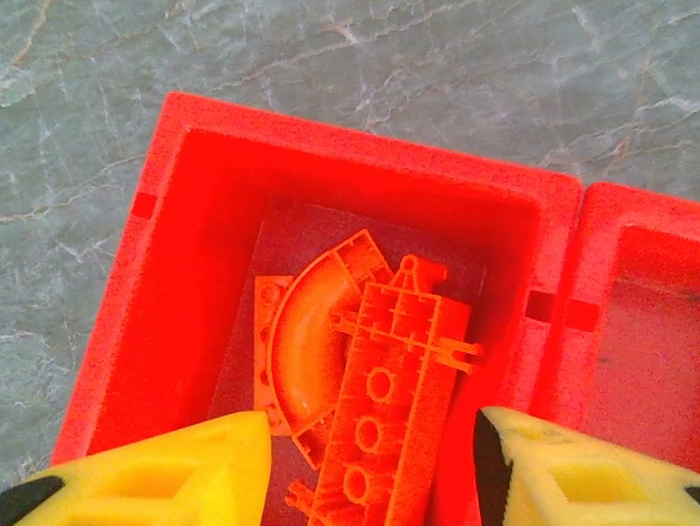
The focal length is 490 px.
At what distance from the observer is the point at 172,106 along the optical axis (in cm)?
14.2

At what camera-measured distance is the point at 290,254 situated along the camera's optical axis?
210 millimetres

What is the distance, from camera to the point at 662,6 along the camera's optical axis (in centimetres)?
20.1

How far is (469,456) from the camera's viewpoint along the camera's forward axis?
0.130 meters

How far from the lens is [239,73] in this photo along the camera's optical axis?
0.743 feet

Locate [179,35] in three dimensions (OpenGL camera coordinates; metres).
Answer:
(-0.082, 0.109, -0.233)

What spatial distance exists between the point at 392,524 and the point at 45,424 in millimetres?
166

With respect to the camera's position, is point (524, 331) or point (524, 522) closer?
point (524, 522)

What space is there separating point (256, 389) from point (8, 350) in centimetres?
12.7

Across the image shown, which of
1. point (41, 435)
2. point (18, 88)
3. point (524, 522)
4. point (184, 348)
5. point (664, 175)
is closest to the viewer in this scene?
point (524, 522)

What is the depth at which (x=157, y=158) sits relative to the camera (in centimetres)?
14.1

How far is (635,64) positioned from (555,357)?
151 mm

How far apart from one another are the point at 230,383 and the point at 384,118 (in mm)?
132

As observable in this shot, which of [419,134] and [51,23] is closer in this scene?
[419,134]

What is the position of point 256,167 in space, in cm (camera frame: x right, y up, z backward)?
(-2.9, 3.0, -15.5)

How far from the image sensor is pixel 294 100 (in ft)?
0.725

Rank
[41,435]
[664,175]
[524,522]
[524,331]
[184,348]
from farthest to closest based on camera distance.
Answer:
1. [41,435]
2. [664,175]
3. [184,348]
4. [524,331]
5. [524,522]

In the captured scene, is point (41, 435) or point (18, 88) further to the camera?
point (18, 88)

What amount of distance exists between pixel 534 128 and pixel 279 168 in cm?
11.7

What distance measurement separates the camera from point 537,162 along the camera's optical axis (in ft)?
0.664

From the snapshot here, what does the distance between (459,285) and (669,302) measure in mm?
81

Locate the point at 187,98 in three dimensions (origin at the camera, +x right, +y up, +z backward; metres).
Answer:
(-0.047, 0.048, -0.141)

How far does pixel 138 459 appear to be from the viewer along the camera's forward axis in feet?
0.241
